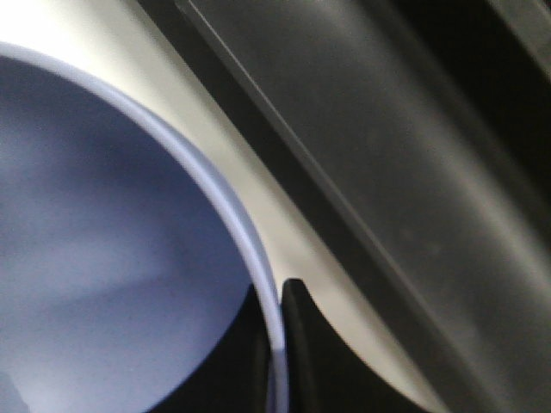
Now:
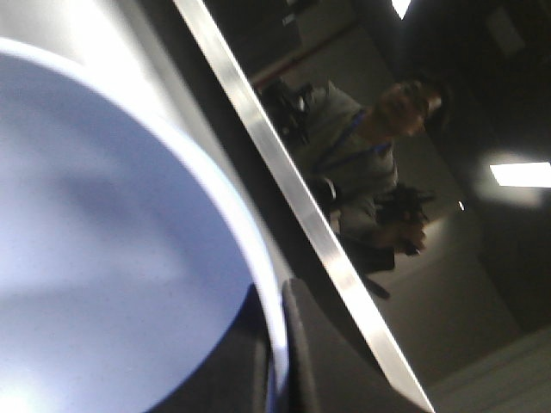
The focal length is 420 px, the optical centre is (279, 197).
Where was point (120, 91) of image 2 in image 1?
moved
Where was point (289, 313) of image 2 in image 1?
on the gripper
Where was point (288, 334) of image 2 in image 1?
on the gripper
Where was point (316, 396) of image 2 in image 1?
on the gripper
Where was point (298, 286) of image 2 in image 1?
on the gripper
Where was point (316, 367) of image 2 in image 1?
on the gripper
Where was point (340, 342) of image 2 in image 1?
on the gripper
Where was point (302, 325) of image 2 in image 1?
on the gripper
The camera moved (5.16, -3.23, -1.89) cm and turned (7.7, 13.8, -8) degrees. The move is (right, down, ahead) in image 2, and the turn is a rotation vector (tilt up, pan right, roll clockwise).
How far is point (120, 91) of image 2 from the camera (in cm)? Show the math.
Same point in image 1: it moved, so can't triangulate
Depth by eye ~ 9.2 cm
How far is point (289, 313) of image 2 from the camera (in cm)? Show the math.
Same point in image 1: it moves with the camera, so can't triangulate
Depth by eye ~ 9.5 cm
